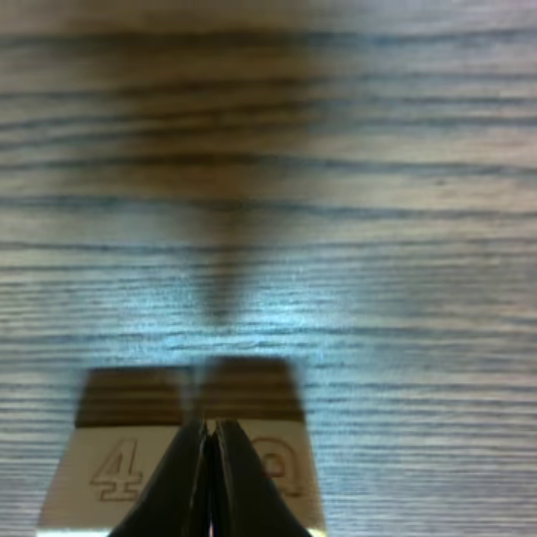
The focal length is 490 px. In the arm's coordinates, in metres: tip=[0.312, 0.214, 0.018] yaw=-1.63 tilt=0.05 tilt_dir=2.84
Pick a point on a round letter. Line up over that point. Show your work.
Round letter: at (281, 466)
Going straight down, the gripper lands at: (210, 363)
Error right in the picture ≈ 0.017 m
Error up in the picture ≈ -0.018 m
Picture right, in the arm's axes = (cos(yaw), sin(yaw)) = (cos(-1.63), sin(-1.63)) = (-0.059, -0.998)
Picture up, in the arm's axes = (-sin(yaw), cos(yaw)) = (0.998, -0.059)
Move = error right × picture right + error up × picture up = 0.017 × (-0.059, -0.998) + (-0.018) × (0.998, -0.059) = (-0.019, -0.016) m
Goal = tip + move = (0.312, 0.214) + (-0.019, -0.016) = (0.293, 0.198) m
Length of the move = √((-0.019)² + (-0.016)²) = 0.025 m
Lined up before moving (within 0.02 m)? 0.025 ≥ 0.02, so no
